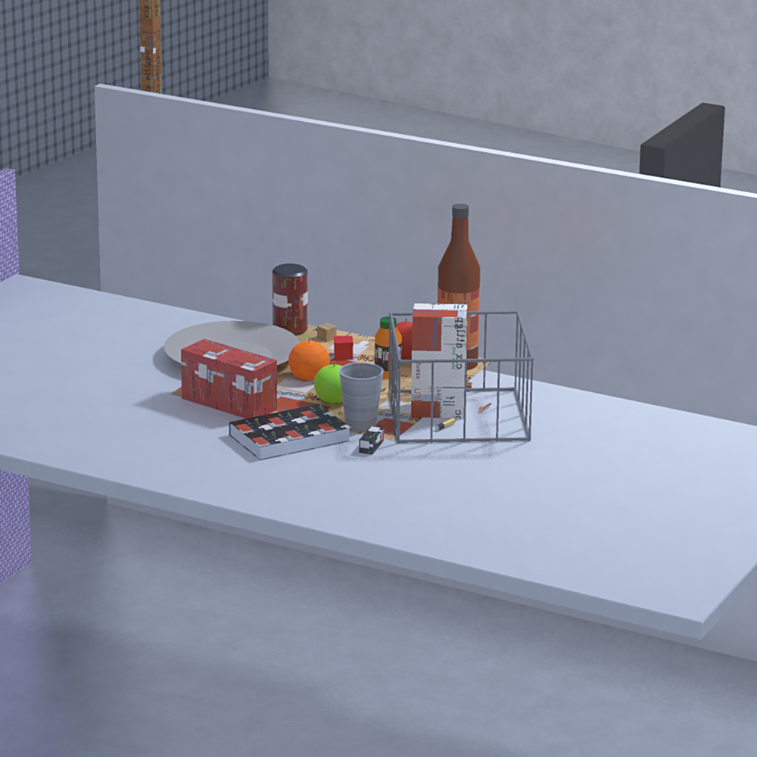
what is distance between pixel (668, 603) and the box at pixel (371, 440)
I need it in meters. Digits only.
0.70
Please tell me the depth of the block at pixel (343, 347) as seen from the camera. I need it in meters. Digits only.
5.08
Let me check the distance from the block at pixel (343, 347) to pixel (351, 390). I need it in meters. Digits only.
0.33
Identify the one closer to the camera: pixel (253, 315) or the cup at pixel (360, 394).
cup at pixel (360, 394)
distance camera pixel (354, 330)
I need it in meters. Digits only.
5.56
